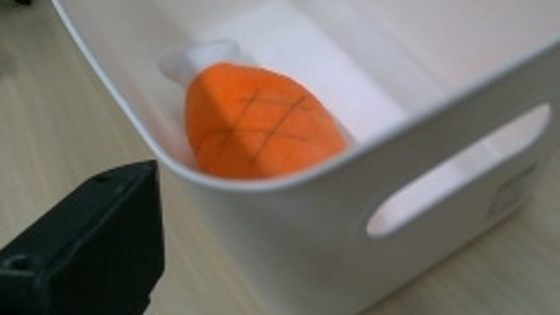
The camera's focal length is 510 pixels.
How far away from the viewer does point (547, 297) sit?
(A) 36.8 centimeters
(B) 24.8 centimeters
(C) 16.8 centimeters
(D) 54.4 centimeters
B
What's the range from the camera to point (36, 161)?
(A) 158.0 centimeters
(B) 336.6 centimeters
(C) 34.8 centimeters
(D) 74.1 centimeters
C
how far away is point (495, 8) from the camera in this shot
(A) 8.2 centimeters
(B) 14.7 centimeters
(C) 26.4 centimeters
C
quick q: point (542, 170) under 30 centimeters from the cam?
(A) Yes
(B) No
A
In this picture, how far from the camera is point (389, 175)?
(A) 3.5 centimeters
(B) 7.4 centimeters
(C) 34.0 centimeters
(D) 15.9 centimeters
D
